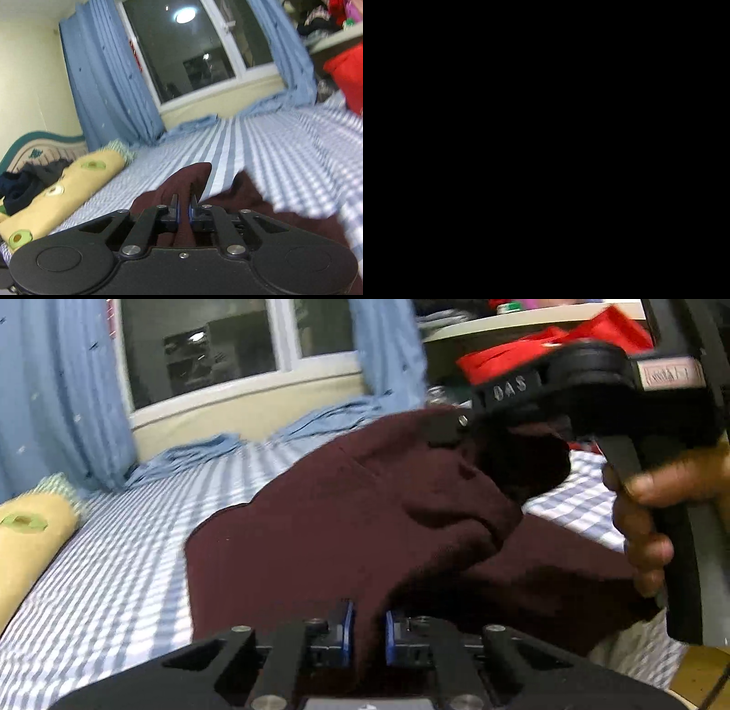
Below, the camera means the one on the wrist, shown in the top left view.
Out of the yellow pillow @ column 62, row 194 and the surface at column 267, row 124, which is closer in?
The yellow pillow @ column 62, row 194.
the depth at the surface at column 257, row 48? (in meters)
Approximately 1.289 meters.
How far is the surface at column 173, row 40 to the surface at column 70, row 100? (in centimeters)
Approximately 128.6 centimeters.
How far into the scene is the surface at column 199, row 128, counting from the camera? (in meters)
Approximately 1.412 meters.
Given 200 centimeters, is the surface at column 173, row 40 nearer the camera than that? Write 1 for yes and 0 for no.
1
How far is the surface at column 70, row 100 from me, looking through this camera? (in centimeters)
Approximately 168.6 centimeters.
